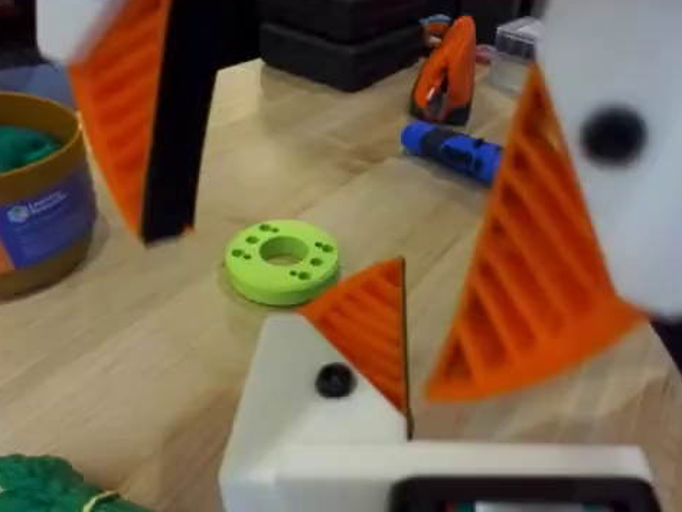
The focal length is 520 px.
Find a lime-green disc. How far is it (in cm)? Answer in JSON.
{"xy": [280, 254], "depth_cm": 43.6}
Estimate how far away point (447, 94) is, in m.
0.657
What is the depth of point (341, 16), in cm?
69.2
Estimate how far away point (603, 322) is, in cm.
11.7
